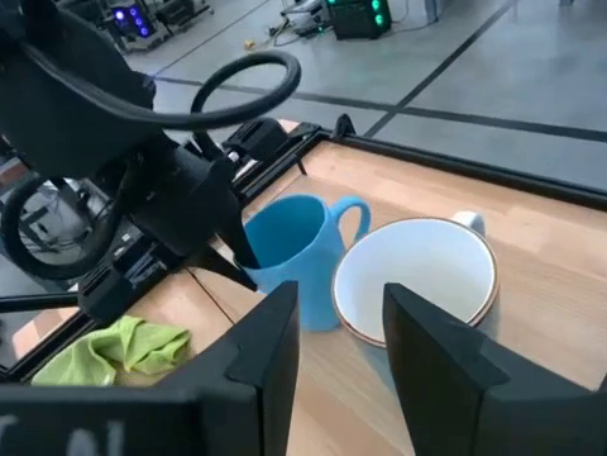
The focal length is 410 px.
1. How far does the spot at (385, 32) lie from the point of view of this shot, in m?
3.331
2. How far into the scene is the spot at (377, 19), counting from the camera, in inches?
125.7
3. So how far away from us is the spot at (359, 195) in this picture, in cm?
72.1
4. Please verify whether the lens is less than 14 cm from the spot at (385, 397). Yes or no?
No
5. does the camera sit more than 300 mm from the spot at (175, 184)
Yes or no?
No
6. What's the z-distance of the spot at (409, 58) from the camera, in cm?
289.6
